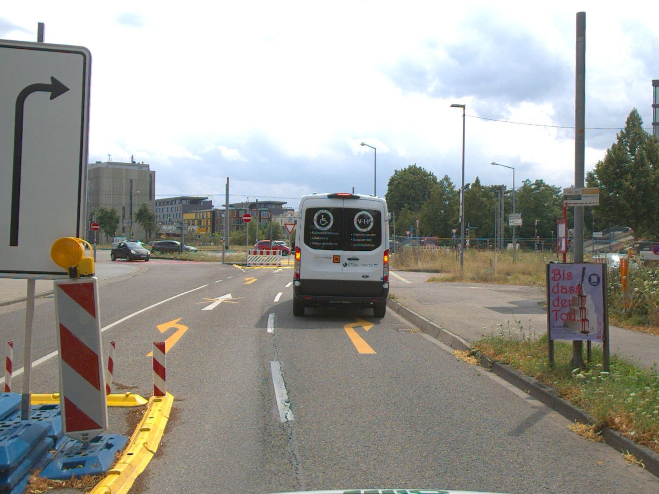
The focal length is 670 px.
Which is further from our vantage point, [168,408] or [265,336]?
[265,336]

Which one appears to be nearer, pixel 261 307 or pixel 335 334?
pixel 335 334

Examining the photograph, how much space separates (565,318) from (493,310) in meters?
6.64

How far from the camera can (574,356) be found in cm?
816

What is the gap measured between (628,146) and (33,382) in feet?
224

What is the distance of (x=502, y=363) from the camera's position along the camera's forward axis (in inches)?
322

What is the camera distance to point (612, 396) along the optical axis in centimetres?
580

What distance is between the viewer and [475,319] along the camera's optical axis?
12.6 metres

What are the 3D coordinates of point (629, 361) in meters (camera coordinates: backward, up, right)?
(-7.48, -1.25, 3.44)

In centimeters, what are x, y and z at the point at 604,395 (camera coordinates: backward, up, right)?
(-597, -130, 251)

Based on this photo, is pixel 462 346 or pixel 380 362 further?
pixel 462 346

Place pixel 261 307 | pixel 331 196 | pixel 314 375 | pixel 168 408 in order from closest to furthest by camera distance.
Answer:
pixel 168 408
pixel 314 375
pixel 331 196
pixel 261 307

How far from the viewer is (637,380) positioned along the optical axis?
6.84 m

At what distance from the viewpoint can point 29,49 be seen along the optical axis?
4.79 metres

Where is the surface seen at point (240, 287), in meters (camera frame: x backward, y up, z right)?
(-22.35, -1.30, -2.95)

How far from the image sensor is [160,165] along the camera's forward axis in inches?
195

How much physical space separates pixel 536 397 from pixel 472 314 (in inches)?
258

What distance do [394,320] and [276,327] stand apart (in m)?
2.60

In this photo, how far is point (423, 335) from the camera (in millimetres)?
11572

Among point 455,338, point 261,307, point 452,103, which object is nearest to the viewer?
point 455,338

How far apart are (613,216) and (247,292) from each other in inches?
2185

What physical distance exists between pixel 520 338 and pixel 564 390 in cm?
276

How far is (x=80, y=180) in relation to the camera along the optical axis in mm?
4844
